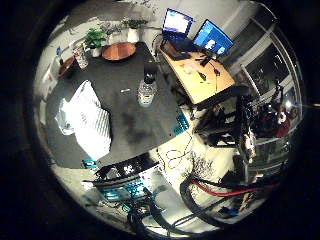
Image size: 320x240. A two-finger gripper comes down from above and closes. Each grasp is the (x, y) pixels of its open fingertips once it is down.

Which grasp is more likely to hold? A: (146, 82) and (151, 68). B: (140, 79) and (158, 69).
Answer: B

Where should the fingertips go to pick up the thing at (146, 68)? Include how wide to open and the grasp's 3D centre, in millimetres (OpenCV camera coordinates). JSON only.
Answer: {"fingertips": [[139, 72], [159, 76]], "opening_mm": 61, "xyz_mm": [-60, -80, 210]}

